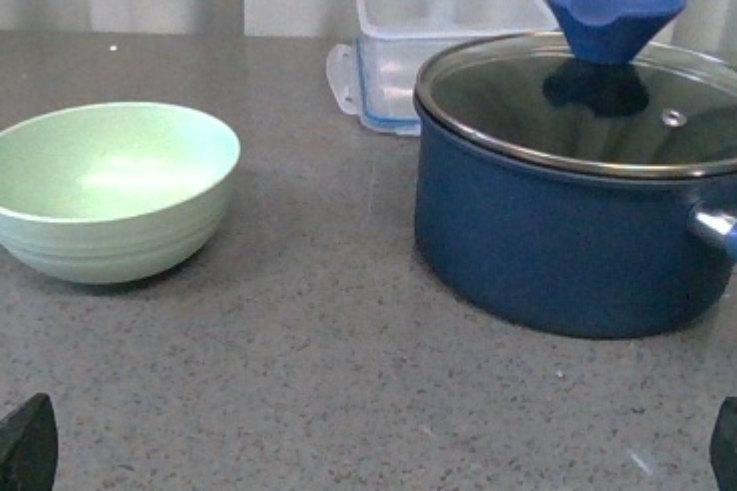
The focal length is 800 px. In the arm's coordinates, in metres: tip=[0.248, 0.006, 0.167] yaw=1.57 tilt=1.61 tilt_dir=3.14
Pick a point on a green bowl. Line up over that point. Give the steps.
Green bowl: pixel (109, 193)
Where the gripper would land: below the picture
Error right in the picture ≈ -0.120 m
Error up in the picture ≈ 0.328 m
Picture right, in the arm's axes = (cos(yaw), sin(yaw)) = (cos(1.57), sin(1.57)) = (0.001, 1.000)
Picture up, in the arm's axes = (-sin(yaw), cos(yaw)) = (-1.000, 0.001)
Move = error right × picture right + error up × picture up = -0.120 × (0.001, 1.000) + 0.328 × (-1.000, 0.001) = (-0.328, -0.120) m
Goal = tip + move = (0.248, 0.006) + (-0.328, -0.120) = (-0.080, -0.114) m
Distance to move = √((-0.328)² + (-0.120)²) = 0.349 m
Lined up already (within 0.02 m)? 0.349 ≥ 0.02, so no
